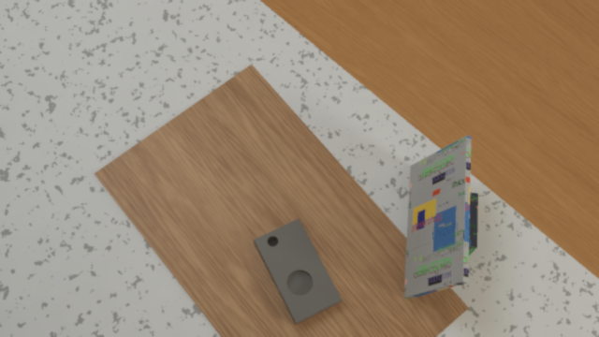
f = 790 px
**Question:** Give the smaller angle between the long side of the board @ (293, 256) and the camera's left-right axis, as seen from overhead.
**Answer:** 63°

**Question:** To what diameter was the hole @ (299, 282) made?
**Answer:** 3.0 centimeters

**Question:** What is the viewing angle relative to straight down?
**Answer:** 21°

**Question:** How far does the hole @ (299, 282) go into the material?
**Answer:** 0.7 centimeters

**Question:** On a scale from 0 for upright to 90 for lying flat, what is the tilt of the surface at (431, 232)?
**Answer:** 23°

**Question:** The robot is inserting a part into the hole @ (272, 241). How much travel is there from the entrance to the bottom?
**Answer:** 1.3 centimeters

